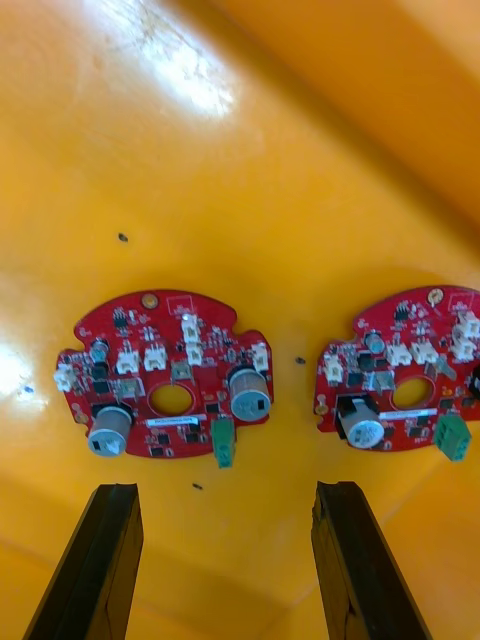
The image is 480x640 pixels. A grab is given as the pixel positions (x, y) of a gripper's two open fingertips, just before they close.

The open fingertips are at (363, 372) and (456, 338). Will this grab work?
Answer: No

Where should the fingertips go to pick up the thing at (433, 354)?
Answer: [[402, 390], [414, 305]]

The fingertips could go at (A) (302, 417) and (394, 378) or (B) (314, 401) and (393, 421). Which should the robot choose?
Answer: B

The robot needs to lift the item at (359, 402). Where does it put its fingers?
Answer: [[310, 432], [401, 396]]

